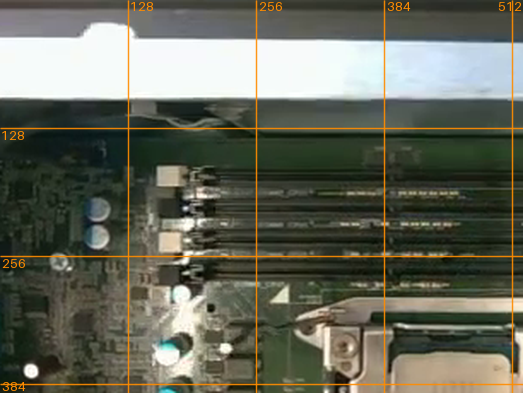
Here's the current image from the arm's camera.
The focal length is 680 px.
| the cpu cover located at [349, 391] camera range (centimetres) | 21.7 |
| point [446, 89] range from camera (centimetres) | 7.3 |
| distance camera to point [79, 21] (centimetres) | 7.9 |
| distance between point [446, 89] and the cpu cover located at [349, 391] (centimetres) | 16.2 |
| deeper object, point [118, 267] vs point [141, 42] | point [118, 267] |
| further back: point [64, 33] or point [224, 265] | point [224, 265] |
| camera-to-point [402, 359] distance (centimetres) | 21.3 |
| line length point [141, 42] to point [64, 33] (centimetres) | 0.9 |
